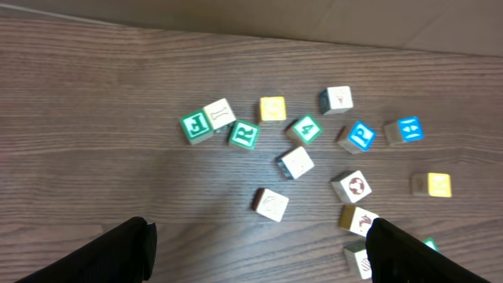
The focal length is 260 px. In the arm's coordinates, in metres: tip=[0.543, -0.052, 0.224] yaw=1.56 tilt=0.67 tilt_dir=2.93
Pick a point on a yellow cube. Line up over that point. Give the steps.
Yellow cube: at (273, 107)
Going straight down, the gripper lands at: (222, 205)
Error right in the picture ≈ 0.056 m
Error up in the picture ≈ 0.118 m
Picture right, in the arm's axes = (cos(yaw), sin(yaw)) = (cos(1.56), sin(1.56)) = (0.011, 1.000)
Picture up, in the arm's axes = (-sin(yaw), cos(yaw)) = (-1.000, 0.011)
Move = error right × picture right + error up × picture up = 0.056 × (0.011, 1.000) + 0.118 × (-1.000, 0.011) = (-0.117, 0.057) m
Goal = tip + move = (0.543, -0.052) + (-0.117, 0.057) = (0.426, 0.005) m
Length of the move = √((-0.117)² + 0.057²) = 0.130 m
Lined up before the move (within 0.02 m)? 0.130 ≥ 0.02, so no
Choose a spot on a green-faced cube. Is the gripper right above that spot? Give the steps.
Green-faced cube: at (245, 133)
Going straight down, the gripper lands at: (222, 205)
Error right in the picture ≈ 0.023 m
Error up in the picture ≈ 0.084 m
Picture right, in the arm's axes = (cos(yaw), sin(yaw)) = (cos(1.56), sin(1.56)) = (0.011, 1.000)
Picture up, in the arm's axes = (-sin(yaw), cos(yaw)) = (-1.000, 0.011)
Move = error right × picture right + error up × picture up = 0.023 × (0.011, 1.000) + 0.084 × (-1.000, 0.011) = (-0.084, 0.024) m
Goal = tip + move = (0.543, -0.052) + (-0.084, 0.024) = (0.459, -0.028) m
Length of the move = √((-0.084)² + 0.024²) = 0.087 m
Lined up (within 0.02 m)? 0.087 ≥ 0.02, so no
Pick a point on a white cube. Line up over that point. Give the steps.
White cube: at (350, 184)
Going straight down, the gripper lands at: (222, 205)
Error right in the picture ≈ 0.151 m
Error up in the picture ≈ 0.026 m
Picture right, in the arm's axes = (cos(yaw), sin(yaw)) = (cos(1.56), sin(1.56)) = (0.011, 1.000)
Picture up, in the arm's axes = (-sin(yaw), cos(yaw)) = (-1.000, 0.011)
Move = error right × picture right + error up × picture up = 0.151 × (0.011, 1.000) + 0.026 × (-1.000, 0.011) = (-0.024, 0.151) m
Goal = tip + move = (0.543, -0.052) + (-0.024, 0.151) = (0.519, 0.099) m
Length of the move = √((-0.024)² + 0.151²) = 0.153 m
Lined up before the move (within 0.02 m)? 0.153 ≥ 0.02, so no
